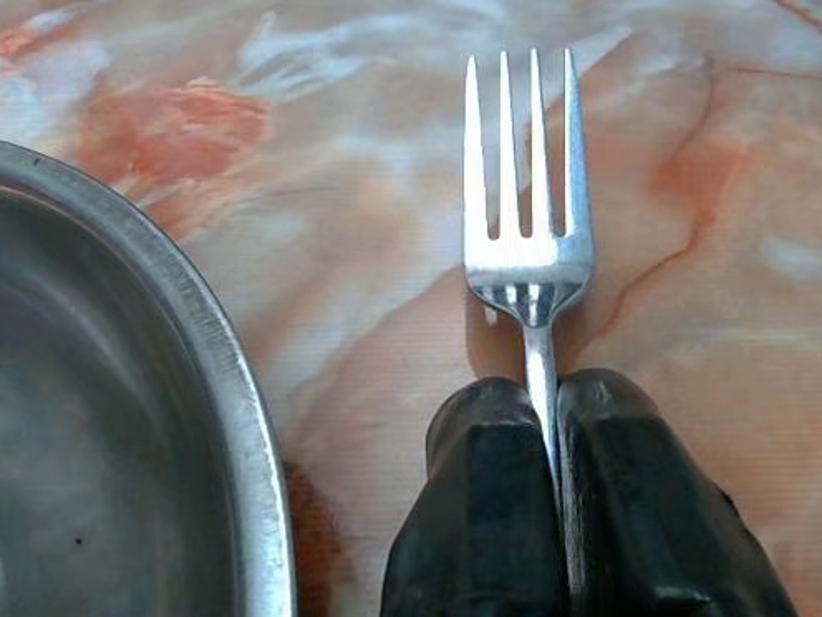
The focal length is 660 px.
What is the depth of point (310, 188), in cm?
15.4
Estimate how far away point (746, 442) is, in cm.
11.1
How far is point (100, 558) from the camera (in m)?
0.103
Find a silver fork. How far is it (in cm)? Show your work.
Pixel: (532, 274)
Edges: (466, 274), (590, 274)
Span in the image = 590 - 466 = 124 px
Actual span ≈ 2.4 cm
Distance from the camera = focal length · actual span / span in the image = 660 · 2.4 / 124 = 12.8 cm
